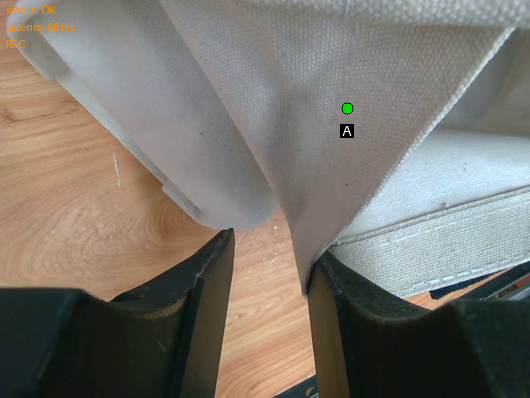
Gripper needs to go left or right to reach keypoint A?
right
